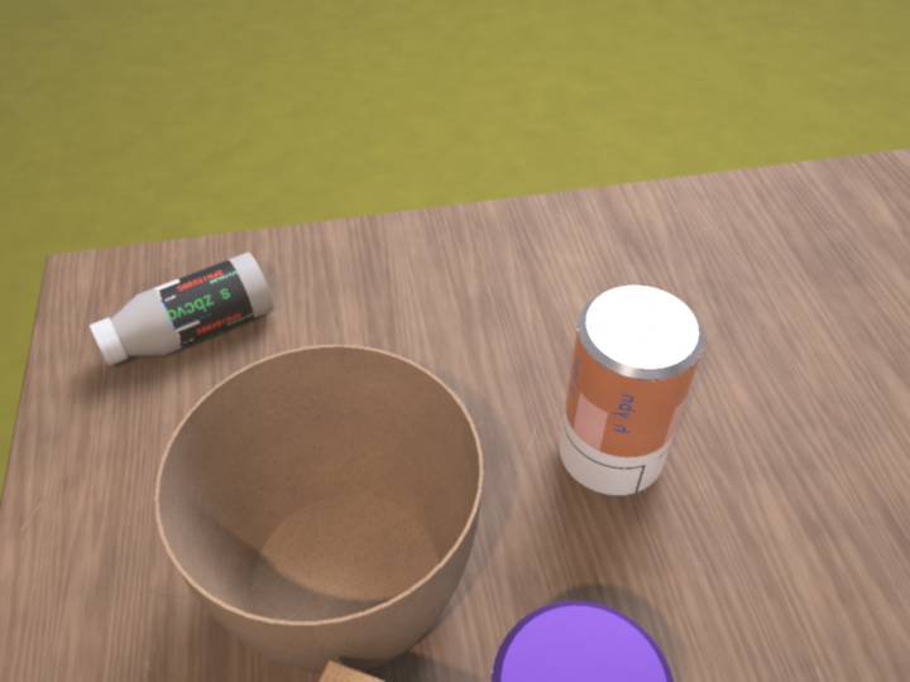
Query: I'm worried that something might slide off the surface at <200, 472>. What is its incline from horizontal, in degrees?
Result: 84°
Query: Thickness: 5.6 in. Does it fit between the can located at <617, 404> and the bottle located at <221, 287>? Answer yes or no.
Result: yes
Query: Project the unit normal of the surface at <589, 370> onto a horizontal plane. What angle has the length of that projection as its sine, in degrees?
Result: 90°
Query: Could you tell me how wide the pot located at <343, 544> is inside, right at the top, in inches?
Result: 5.8 in
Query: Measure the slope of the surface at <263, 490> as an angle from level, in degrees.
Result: 73°
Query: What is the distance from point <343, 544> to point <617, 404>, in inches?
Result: 7.1 in
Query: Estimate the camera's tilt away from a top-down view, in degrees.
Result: 41°
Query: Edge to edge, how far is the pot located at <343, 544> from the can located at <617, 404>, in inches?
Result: 2.9 in
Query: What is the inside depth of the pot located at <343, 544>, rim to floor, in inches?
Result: 4.5 in
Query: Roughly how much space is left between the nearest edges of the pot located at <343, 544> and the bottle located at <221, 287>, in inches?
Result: 5.3 in
